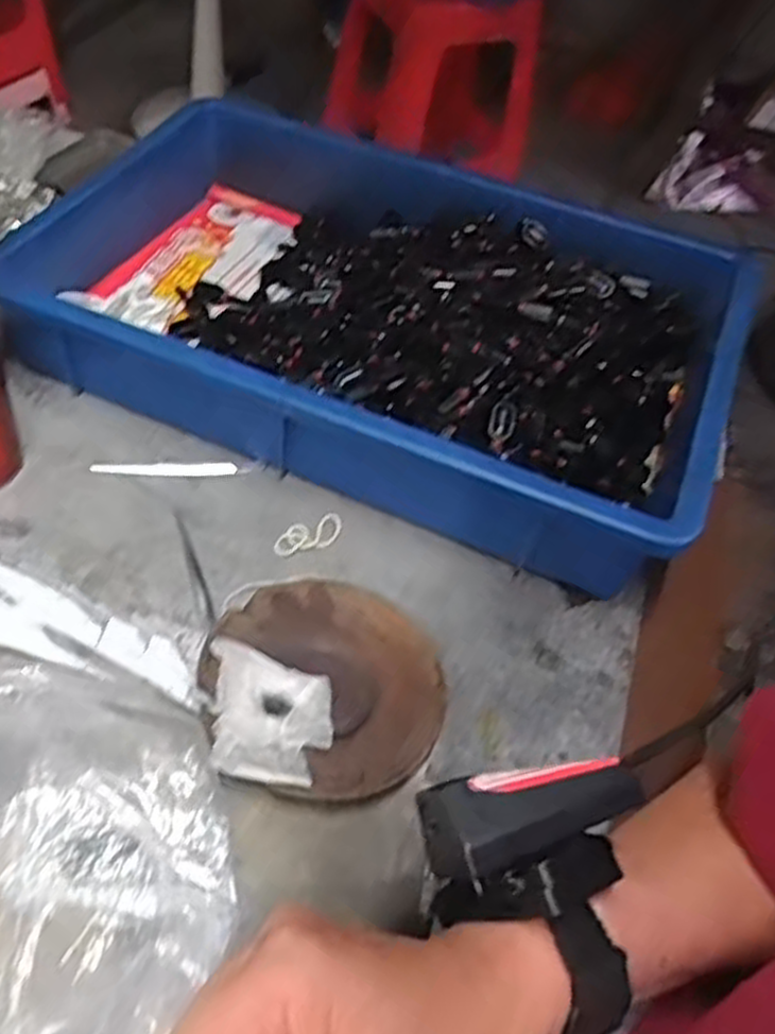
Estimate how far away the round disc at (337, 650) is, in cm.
41.2
